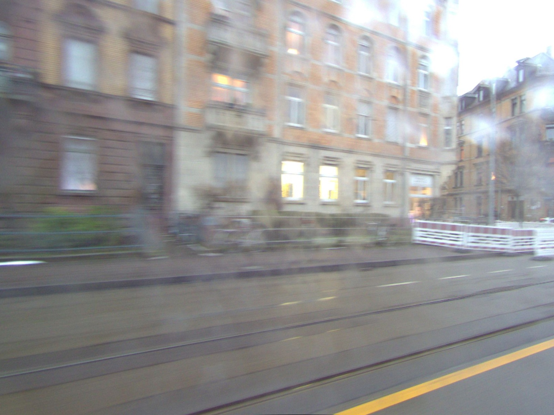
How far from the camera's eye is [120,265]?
28.4 feet

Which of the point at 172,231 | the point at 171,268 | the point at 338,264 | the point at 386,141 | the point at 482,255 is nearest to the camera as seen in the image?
the point at 171,268

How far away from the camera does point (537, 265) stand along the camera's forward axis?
44.8 feet

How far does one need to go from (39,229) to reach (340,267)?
321 inches

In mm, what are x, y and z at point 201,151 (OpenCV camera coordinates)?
(-3579, -2571, 16568)

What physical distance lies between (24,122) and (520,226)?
19.3 m

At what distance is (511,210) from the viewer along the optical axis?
13042mm

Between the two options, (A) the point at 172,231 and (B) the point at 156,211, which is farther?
(A) the point at 172,231

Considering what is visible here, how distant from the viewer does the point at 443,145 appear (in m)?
24.4

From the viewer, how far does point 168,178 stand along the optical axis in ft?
52.8

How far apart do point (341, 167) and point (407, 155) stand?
5.47 meters

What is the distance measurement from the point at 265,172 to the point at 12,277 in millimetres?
12193

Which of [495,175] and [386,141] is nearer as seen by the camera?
[495,175]

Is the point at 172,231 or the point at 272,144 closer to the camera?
the point at 172,231

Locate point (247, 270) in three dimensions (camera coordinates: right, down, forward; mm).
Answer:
(-724, 1507, 8498)

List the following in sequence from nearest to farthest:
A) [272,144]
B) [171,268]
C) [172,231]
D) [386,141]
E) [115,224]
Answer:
1. [171,268]
2. [115,224]
3. [172,231]
4. [272,144]
5. [386,141]

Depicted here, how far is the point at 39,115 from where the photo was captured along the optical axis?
45.8 ft

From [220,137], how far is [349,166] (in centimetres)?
824

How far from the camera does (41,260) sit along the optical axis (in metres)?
8.87

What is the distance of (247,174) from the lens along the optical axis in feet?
58.3

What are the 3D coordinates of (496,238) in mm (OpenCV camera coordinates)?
(8722, 1196, 12996)

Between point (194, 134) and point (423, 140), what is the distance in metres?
16.3

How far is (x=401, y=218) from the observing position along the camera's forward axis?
14.6 m
